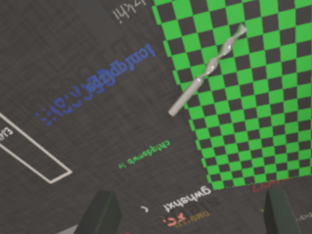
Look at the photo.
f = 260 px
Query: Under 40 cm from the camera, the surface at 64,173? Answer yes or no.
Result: yes
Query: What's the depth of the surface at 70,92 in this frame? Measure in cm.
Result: 22.9 cm
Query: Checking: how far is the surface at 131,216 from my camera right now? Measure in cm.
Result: 30.2 cm
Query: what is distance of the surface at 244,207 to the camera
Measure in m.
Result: 0.266 m
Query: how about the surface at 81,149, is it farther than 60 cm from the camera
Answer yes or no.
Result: no
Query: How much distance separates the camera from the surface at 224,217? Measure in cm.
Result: 28.0 cm
